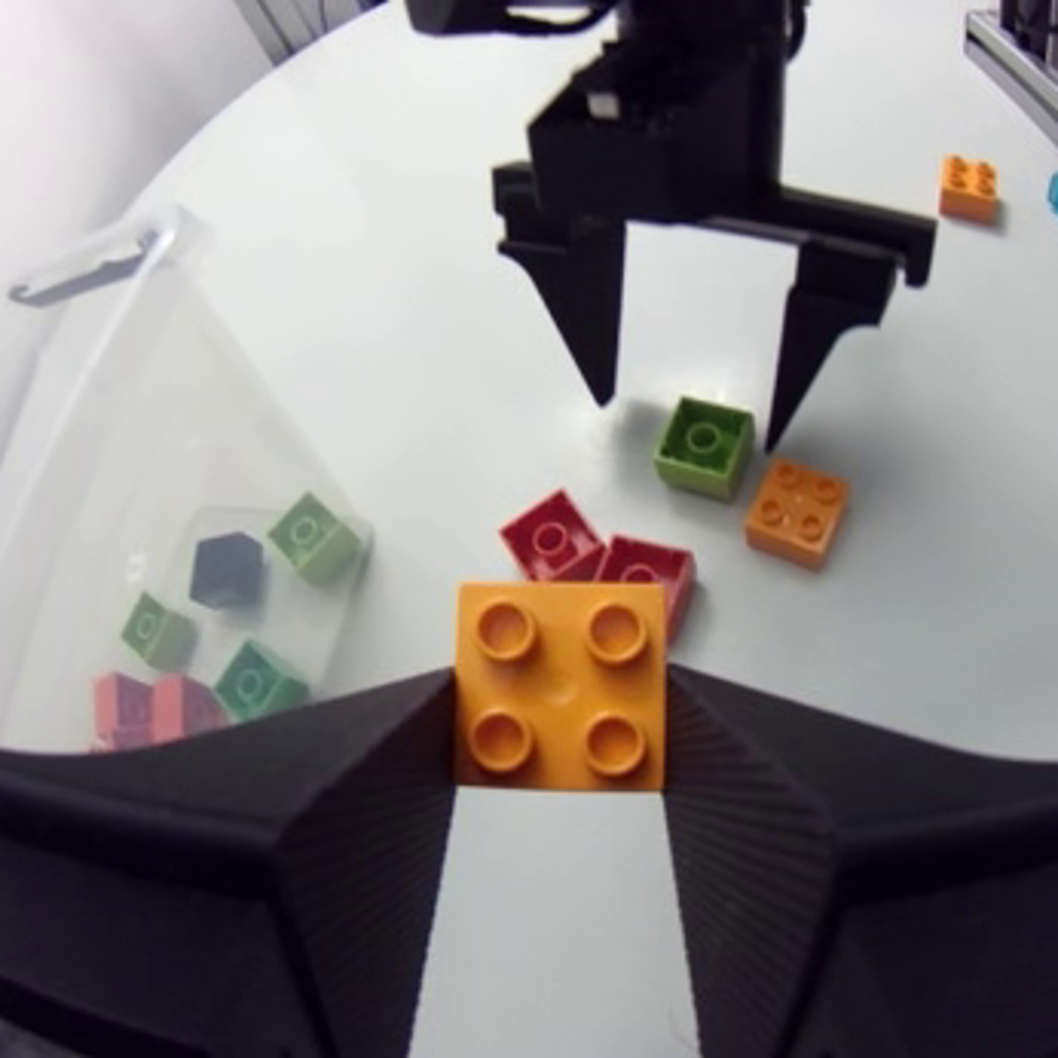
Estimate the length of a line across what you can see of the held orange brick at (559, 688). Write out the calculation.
True span ≈ 3.0 cm
Endpoints: (559, 582), (559, 790)
Apparent span = 790 - 582 = 208 px
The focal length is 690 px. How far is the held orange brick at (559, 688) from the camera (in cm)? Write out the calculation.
Depth = focal length * true span / apparent span = 690 * 3.0 / 208 = 10.0 cm
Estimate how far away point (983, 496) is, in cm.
24.0
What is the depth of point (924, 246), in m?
0.186
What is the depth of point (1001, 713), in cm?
20.2
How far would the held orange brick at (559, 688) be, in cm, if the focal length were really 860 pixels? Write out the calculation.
Depth = focal length * true span / apparent span = 860 * 3.0 / 208 = 12.4 cm
